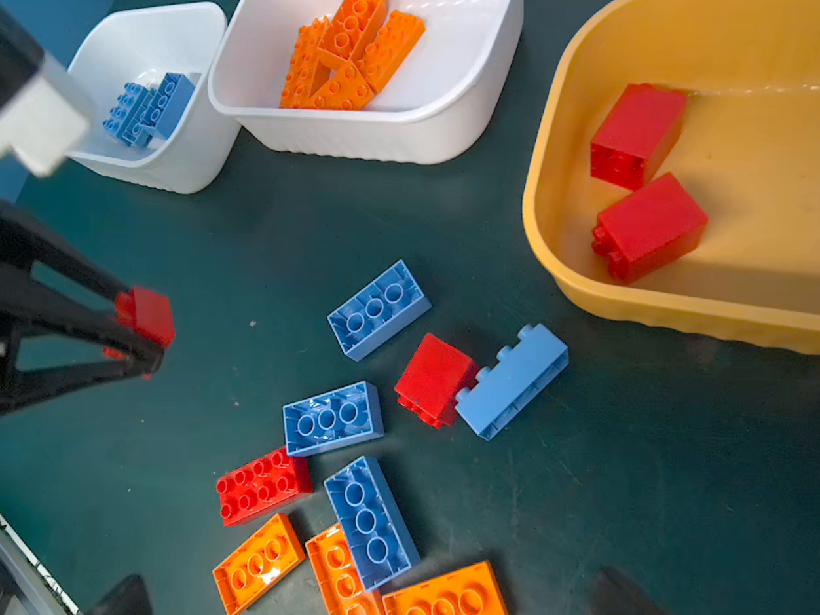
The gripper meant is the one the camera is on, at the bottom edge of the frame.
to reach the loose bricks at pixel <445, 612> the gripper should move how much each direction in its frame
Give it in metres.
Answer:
0.050 to the right, 0.138 down, 0.098 forward
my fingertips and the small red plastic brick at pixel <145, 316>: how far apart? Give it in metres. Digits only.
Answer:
0.176
